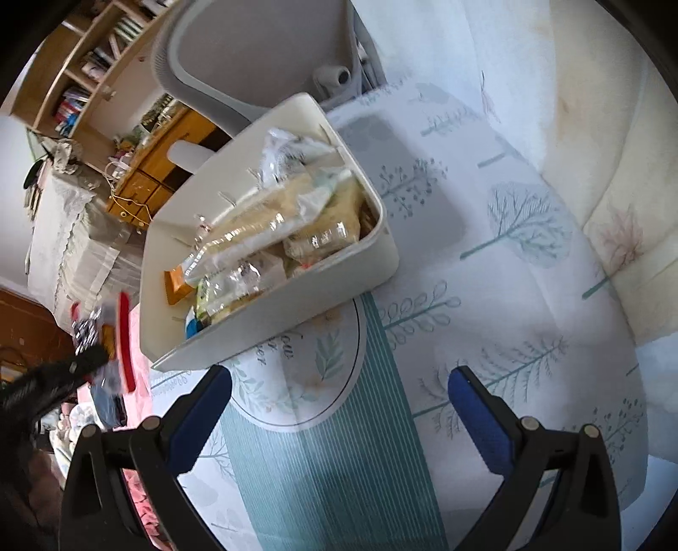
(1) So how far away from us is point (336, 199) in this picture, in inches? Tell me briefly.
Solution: In this image, the depth of point (336, 199) is roughly 8 in.
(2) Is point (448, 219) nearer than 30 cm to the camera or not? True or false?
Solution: true
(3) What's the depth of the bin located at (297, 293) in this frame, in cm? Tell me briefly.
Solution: In this image, the depth of the bin located at (297, 293) is roughly 18 cm.
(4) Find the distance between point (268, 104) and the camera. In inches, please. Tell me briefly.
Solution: From the viewpoint of this photo, point (268, 104) is 15 in away.
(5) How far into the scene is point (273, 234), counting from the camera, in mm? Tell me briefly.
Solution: Measured from the camera, point (273, 234) is 180 mm away.
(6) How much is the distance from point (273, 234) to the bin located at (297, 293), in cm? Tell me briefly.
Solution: The 3D distance between point (273, 234) and the bin located at (297, 293) comes to 5 cm.
